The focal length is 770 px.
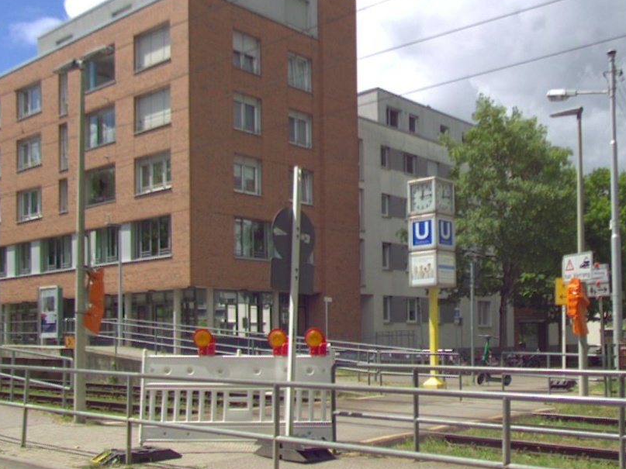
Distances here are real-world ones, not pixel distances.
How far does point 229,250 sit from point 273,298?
3664 millimetres

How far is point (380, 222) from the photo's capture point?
44.5 m

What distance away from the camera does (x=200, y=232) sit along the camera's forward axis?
109ft

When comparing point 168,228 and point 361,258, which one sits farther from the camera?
point 361,258

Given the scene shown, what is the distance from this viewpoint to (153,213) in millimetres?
34733

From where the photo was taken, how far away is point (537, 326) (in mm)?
55694

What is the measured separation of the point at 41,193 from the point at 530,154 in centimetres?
2517

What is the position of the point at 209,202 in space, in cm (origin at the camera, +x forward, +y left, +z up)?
(3389, 443, 130)

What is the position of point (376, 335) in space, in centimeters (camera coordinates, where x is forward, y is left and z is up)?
(4326, -363, -552)

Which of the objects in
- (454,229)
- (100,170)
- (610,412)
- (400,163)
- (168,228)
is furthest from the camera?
(400,163)

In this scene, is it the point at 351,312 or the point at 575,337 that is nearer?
the point at 351,312

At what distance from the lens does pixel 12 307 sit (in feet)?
149

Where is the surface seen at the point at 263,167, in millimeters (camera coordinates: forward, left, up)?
(36499, 2254, 2970)

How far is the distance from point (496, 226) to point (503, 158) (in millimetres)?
7142

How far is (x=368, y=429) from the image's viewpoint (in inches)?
402

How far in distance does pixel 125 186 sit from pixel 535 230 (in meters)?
19.2

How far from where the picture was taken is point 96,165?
125 feet

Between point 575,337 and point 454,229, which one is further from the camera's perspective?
point 575,337

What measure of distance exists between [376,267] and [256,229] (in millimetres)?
9093

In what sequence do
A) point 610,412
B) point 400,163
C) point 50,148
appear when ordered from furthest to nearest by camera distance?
point 400,163 → point 50,148 → point 610,412

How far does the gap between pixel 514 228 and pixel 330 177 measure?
376 inches

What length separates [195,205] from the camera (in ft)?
109

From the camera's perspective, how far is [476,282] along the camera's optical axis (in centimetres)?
1994
